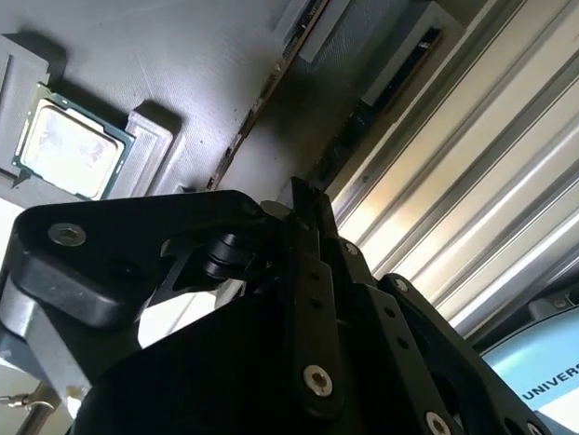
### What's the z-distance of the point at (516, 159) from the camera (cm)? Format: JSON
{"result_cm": 16.7}

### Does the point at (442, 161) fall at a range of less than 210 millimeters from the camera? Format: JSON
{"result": true}

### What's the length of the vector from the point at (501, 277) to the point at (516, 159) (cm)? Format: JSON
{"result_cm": 6.9}

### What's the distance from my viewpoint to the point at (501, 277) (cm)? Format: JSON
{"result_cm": 20.0}

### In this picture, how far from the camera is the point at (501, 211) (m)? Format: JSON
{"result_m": 0.180}

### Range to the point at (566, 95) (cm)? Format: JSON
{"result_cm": 15.3}

